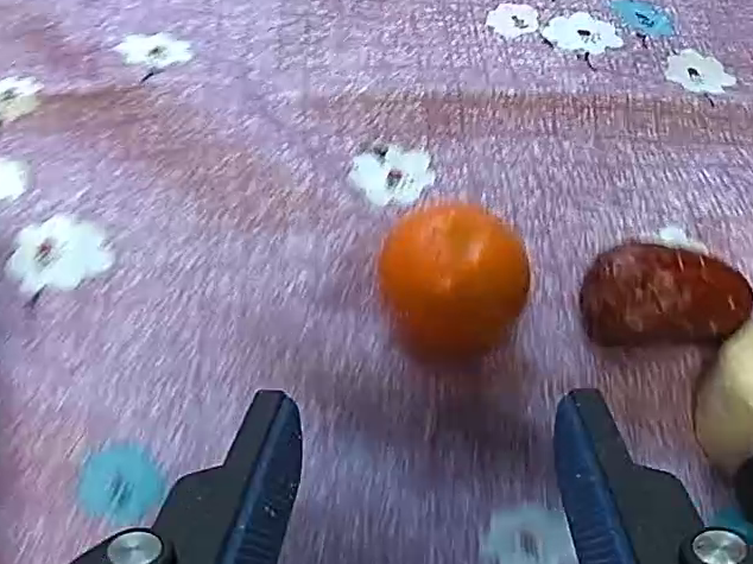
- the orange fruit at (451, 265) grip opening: 3.3 cm
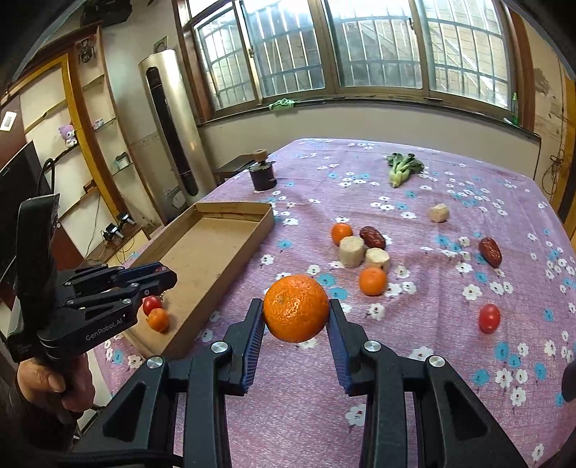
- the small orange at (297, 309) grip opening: 3.2 cm
